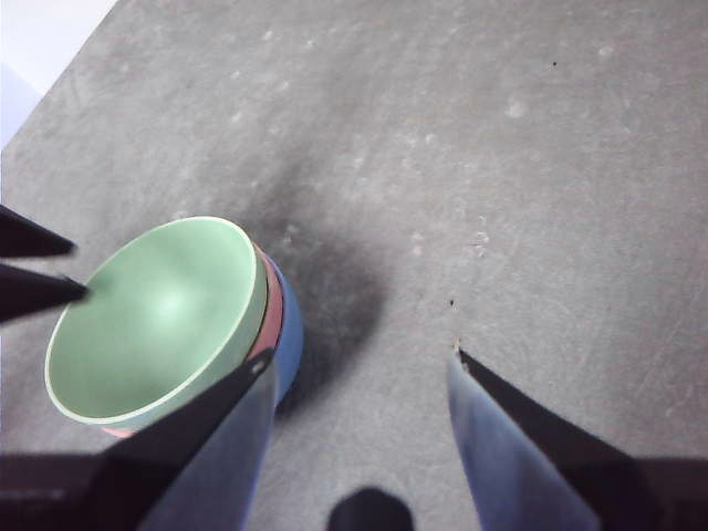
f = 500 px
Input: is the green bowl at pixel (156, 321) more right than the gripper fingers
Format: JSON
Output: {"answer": false}
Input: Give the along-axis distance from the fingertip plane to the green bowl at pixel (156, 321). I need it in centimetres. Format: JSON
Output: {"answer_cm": 22.1}
